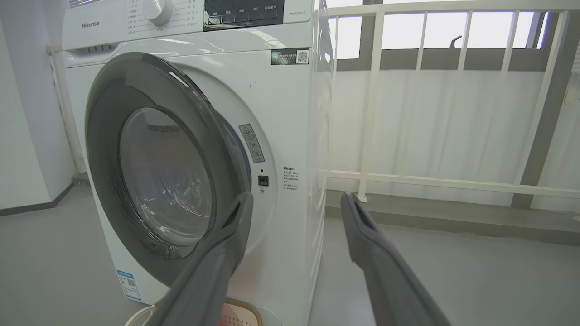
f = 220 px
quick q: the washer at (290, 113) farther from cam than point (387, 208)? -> no
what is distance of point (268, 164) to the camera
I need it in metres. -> Point (268, 164) sits about 0.448 metres away.
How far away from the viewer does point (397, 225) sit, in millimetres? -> I'd say 1240 millimetres.
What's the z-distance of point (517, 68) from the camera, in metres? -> The depth is 0.954 metres.
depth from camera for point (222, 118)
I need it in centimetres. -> I'd say 45.0 centimetres.
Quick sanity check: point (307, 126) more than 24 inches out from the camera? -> no
